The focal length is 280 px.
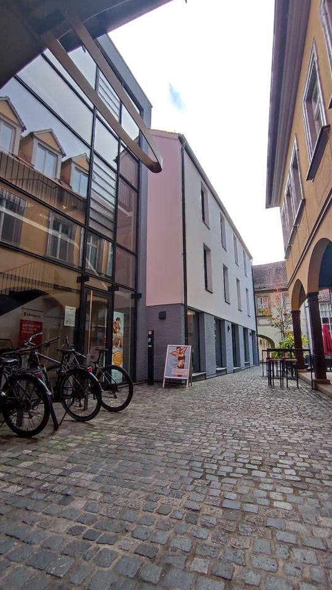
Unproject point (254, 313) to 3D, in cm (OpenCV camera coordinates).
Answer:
(686, 141, 2201)

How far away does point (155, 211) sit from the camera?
32.5ft

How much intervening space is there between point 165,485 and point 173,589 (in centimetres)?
97

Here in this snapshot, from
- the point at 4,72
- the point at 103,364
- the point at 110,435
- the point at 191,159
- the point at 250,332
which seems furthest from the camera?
the point at 250,332

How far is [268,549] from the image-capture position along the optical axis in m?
1.54

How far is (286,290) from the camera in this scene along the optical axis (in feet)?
90.8

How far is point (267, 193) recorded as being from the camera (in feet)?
38.7

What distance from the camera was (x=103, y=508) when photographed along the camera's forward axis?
6.32 ft

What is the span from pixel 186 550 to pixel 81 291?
5.55 metres

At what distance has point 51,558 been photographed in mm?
1473

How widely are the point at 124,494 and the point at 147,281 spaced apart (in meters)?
7.50

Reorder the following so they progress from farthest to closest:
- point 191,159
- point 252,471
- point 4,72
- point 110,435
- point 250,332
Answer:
point 250,332
point 191,159
point 110,435
point 252,471
point 4,72

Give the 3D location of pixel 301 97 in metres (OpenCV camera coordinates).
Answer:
(3.09, -4.52, 6.51)

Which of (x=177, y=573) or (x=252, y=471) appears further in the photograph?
(x=252, y=471)

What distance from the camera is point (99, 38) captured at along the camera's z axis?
7738mm

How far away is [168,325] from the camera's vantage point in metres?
8.82

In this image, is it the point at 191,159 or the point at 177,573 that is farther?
the point at 191,159

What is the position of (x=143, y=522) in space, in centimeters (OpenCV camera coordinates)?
(-14, 142, 178)

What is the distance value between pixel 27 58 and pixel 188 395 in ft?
20.6

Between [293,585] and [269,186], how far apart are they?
12042 mm

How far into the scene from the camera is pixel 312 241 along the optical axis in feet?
20.4

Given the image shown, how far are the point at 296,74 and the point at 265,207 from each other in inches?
245
